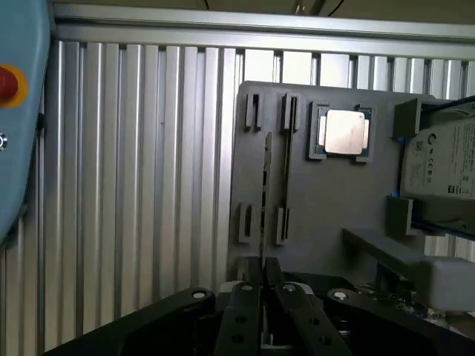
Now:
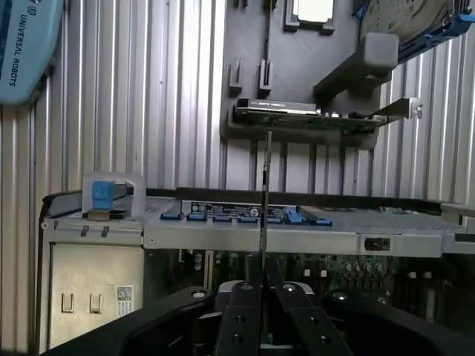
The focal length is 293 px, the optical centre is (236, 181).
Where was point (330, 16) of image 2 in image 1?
[365, 146]
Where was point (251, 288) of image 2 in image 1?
on the gripper
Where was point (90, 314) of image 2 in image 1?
out of view
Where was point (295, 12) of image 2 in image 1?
[320, 142]
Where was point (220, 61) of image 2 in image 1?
[227, 194]
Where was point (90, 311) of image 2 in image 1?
out of view
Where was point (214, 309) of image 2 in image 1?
on the gripper
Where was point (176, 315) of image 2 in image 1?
on the gripper
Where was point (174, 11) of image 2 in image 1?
[172, 134]
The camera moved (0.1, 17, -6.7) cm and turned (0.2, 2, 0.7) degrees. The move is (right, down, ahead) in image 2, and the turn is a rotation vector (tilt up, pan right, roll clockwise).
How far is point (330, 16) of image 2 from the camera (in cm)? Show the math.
Same point in image 1: (365, 146)
Lens distortion: small
With the camera's turn undone = (365, 146) rotated by (-0.2, -2, -0.7) degrees = (352, 146)
Parallax in y = 146 - 16 = 130 px
Pixels from centre = 146 - 181 = -35 px
Depth = (focal length × move down - pixels from centre × move ahead) / parallax = (293 × 17 - (-35) × (-6.7)) / 130 = (4981 - 234.5) / 130 = 4746.5 / 130 = 36.5 cm
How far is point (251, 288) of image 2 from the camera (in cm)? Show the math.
Same point in image 1: it moves with the camera, so can't triangulate
Depth ≈ 10.9 cm
